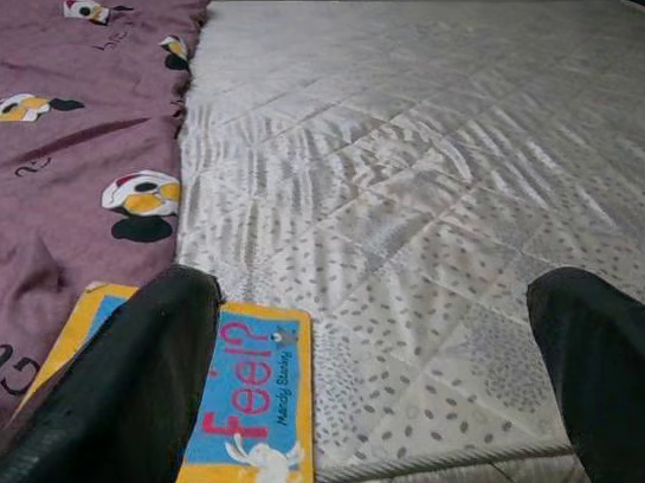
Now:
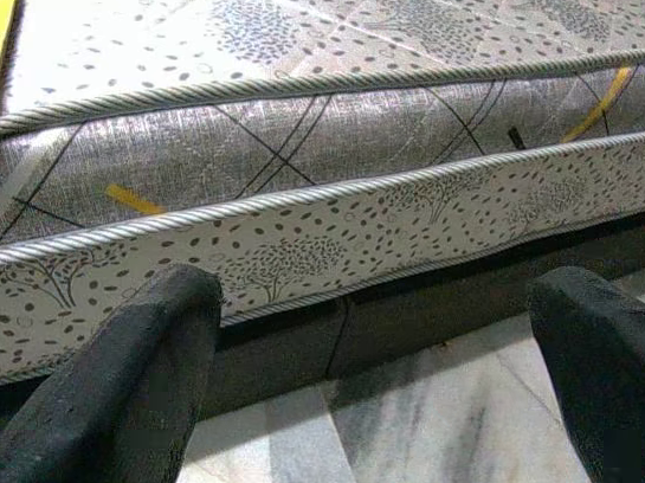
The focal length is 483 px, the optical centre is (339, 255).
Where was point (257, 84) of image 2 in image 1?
[526, 446]
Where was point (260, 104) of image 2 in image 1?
[531, 463]
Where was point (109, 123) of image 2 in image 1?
[410, 480]
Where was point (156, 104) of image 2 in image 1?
[445, 464]
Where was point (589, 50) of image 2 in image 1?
out of view
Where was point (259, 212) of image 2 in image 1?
out of view
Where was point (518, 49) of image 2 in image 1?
out of view
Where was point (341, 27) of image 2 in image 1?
hidden
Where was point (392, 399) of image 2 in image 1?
out of view
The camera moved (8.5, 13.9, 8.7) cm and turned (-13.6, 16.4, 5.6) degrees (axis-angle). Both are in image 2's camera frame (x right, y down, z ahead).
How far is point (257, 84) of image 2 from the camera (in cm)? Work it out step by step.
In image 1: (526, 446)
Lens distortion: small
Corrected for the turn = (526, 446) rotated by (13.6, -16.4, -5.6) degrees = (383, 304)
Disparity in y = 304 − 84 = 220 px
Pixels from centre = 304 − 255 = 49 px
Depth = (focal length × move down − pixels from centre × move ahead) ÷ disparity = (483 × 13.9 − 49 × 8.7) ÷ 220 = (6713.7 − 426.3) ÷ 220 = 6287.4 ÷ 220 = 28.6 cm
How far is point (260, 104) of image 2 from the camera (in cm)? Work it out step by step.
In image 1: (531, 463)
Lens distortion: small
Corrected for the turn = (531, 463) rotated by (13.6, -16.4, -5.6) degrees = (388, 317)
Disparity in y = 317 − 104 = 213 px
Pixels from centre = 317 − 255 = 62 px
Depth = (focal length × move down − pixels from centre × move ahead) ÷ disparity = (483 × 13.9 − 62 × 8.7) ÷ 213 = (6713.7 − 539.4) ÷ 213 = 6174.3 ÷ 213 = 29.0 cm
